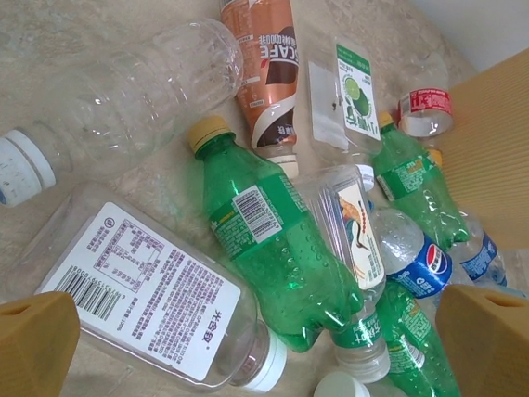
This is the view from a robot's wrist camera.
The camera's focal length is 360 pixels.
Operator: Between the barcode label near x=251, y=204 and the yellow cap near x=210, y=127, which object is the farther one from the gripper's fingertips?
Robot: the yellow cap
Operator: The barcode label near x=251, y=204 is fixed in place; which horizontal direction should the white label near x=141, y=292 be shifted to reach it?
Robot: right
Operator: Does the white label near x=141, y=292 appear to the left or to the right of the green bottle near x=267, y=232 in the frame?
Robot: left
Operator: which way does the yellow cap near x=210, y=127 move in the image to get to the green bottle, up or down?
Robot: down
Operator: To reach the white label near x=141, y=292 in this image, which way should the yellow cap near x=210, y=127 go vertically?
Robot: down
